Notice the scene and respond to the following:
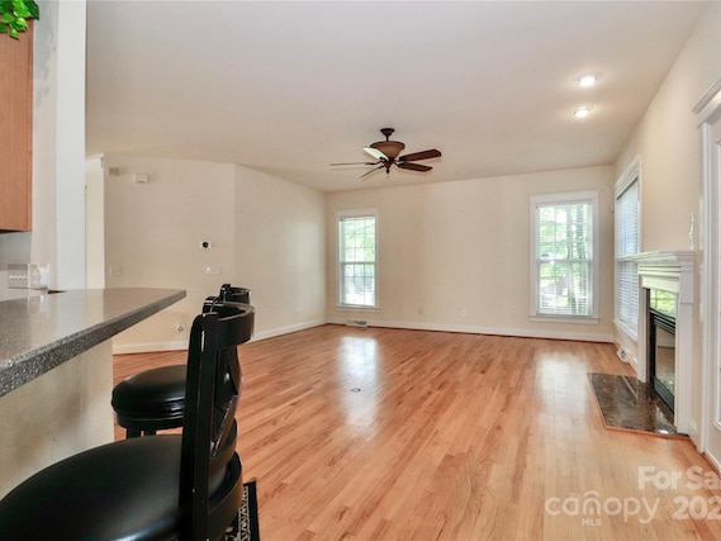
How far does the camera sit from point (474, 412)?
2942 mm

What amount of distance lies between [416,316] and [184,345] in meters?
3.83

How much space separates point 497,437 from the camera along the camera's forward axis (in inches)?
98.4

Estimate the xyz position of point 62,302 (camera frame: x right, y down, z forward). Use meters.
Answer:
(-0.90, 0.10, 1.16)

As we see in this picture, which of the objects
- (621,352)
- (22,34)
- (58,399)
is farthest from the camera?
(621,352)

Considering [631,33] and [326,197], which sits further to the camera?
[326,197]

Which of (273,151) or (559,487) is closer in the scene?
(559,487)

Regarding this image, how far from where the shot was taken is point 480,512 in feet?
5.74

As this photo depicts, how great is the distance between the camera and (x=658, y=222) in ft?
10.5

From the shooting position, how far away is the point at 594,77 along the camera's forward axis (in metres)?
2.95

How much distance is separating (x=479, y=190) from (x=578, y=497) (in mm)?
5205

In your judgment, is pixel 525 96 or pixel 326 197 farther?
pixel 326 197

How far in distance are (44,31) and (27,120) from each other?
38 centimetres

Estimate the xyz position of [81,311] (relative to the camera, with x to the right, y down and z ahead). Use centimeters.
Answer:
(-70, 10, 96)

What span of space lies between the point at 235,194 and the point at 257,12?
350cm

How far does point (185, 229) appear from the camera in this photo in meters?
5.24

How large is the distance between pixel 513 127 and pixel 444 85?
4.33ft

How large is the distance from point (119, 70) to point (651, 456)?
444 centimetres

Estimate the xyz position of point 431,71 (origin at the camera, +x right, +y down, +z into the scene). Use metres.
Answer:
(0.54, -1.50, 2.85)

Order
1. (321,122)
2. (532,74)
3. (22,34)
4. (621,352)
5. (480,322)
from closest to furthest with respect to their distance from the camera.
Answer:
(22,34), (532,74), (321,122), (621,352), (480,322)

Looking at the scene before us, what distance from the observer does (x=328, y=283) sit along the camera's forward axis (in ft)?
25.0

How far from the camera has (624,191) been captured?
181 inches

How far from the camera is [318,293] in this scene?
7371 mm
